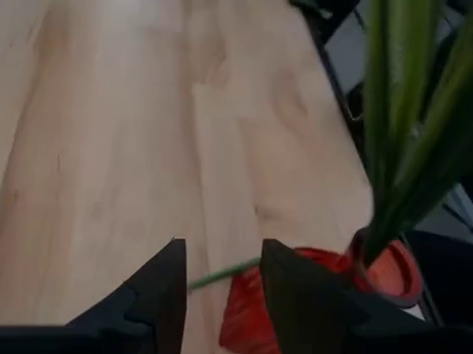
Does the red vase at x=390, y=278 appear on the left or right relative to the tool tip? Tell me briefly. Should be right.
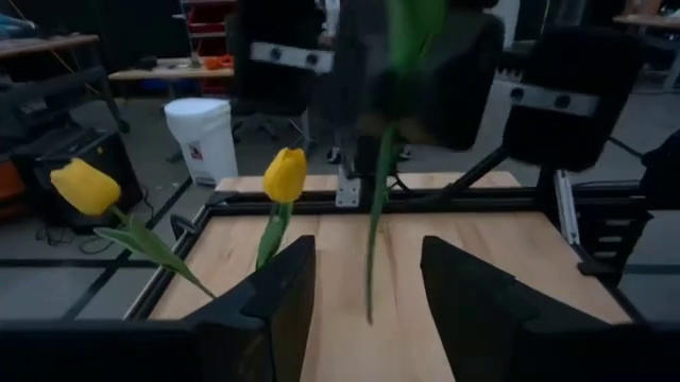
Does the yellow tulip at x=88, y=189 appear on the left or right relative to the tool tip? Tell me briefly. Should be left.
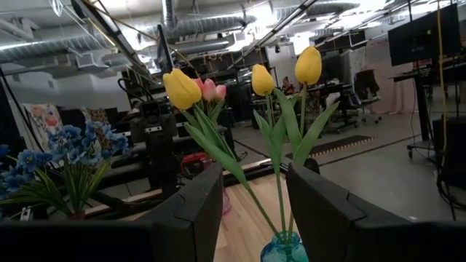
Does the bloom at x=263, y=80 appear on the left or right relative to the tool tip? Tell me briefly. Should be right.
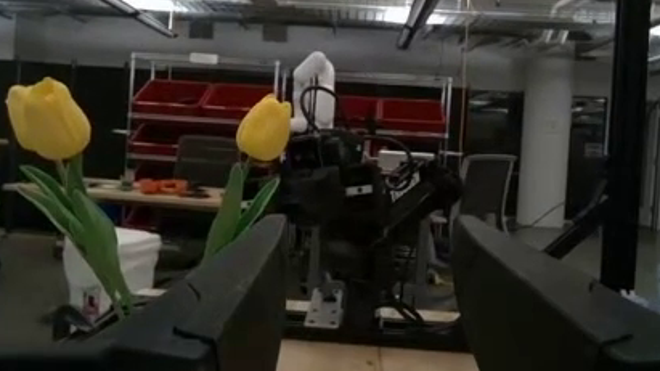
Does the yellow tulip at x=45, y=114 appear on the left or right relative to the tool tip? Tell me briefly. Should be left.
